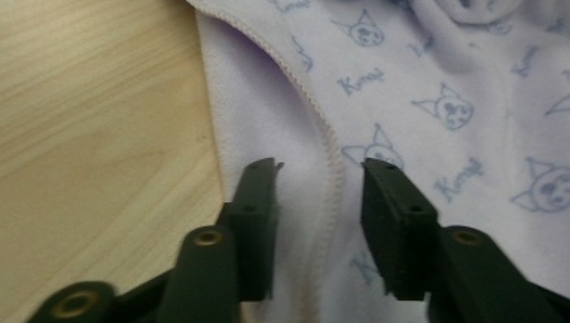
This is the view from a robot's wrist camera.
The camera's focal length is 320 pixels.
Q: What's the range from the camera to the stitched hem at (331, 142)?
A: 10.7cm
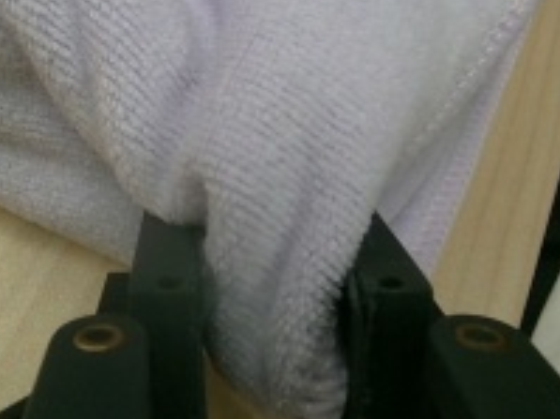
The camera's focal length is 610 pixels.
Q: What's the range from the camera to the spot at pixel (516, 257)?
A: 16.7cm
